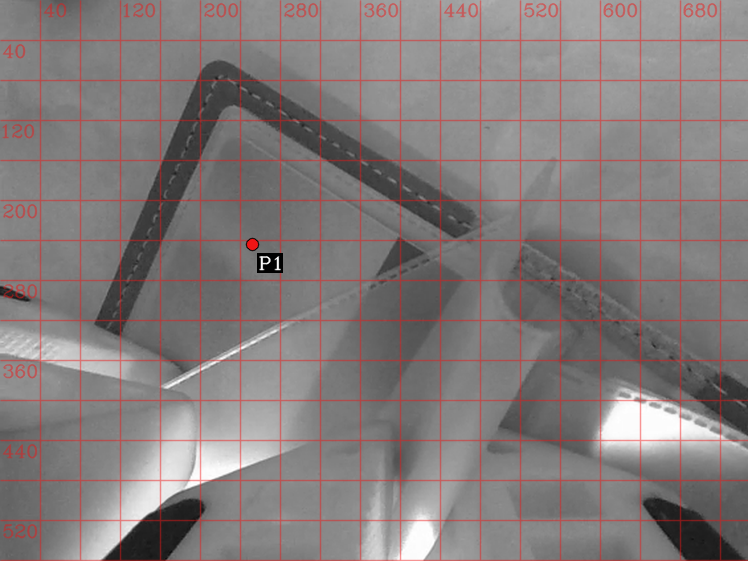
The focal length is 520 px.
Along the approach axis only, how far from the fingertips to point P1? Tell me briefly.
Approximately 20 mm.
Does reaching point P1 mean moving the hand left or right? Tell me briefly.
I'd say left.
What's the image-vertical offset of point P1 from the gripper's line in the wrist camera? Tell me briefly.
31 mm up in the tool frame.
